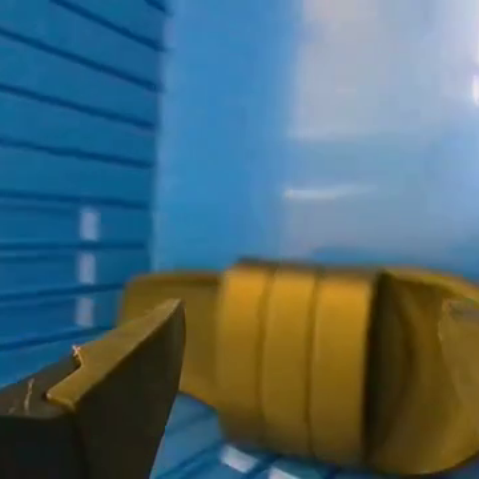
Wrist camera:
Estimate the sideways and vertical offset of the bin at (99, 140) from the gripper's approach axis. 5.3 inches left, 0.8 inches up
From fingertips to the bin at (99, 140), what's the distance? approximately 9.8 inches
